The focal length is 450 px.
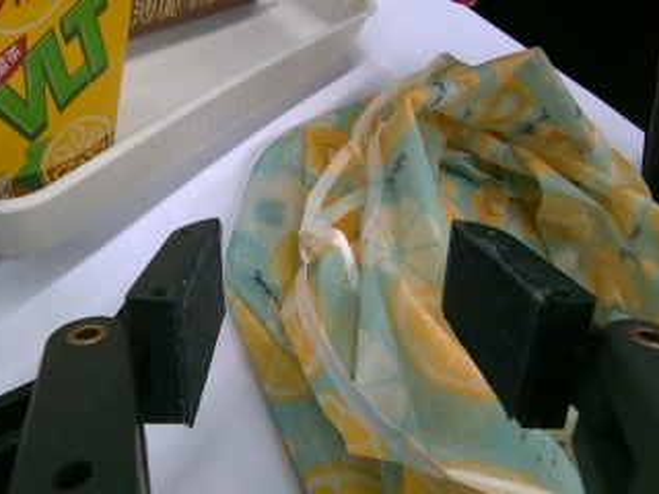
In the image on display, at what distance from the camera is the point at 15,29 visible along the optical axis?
115 mm

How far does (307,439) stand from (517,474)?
0.07 meters

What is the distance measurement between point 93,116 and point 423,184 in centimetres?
13.0

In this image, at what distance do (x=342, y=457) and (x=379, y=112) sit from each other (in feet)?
0.61

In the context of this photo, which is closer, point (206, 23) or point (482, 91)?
point (482, 91)

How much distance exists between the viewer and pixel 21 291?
15.5cm

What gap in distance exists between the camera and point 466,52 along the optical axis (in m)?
0.45

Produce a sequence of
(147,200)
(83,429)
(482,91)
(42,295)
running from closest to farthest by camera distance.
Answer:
(83,429) → (42,295) → (147,200) → (482,91)

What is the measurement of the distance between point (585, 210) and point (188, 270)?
0.28 m

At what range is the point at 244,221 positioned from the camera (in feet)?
0.67

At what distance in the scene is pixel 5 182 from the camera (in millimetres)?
148

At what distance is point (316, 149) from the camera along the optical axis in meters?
0.22

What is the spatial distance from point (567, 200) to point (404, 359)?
0.20m

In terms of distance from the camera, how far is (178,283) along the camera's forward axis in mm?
74

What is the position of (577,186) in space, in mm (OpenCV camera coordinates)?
(153, -38, 290)

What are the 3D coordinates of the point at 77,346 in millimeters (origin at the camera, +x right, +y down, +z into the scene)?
(-37, 15, 62)

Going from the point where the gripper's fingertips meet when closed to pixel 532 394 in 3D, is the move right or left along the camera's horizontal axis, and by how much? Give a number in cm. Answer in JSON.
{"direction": "right", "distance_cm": 3.4}

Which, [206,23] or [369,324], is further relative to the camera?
[206,23]

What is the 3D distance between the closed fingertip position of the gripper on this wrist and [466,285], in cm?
3.3

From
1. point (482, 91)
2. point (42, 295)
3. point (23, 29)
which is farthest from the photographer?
point (482, 91)

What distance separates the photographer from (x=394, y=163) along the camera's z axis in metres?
0.18

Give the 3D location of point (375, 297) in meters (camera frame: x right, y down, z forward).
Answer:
(0.015, 0.017, 0.150)

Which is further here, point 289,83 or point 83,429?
point 289,83

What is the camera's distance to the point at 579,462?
7.3 cm

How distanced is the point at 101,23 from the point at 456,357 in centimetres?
15.5

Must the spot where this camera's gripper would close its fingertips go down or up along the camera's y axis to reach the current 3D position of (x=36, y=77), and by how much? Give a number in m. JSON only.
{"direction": "up", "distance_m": 0.055}

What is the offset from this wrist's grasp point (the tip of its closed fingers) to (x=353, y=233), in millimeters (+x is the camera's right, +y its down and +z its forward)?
(11, -8, 97)
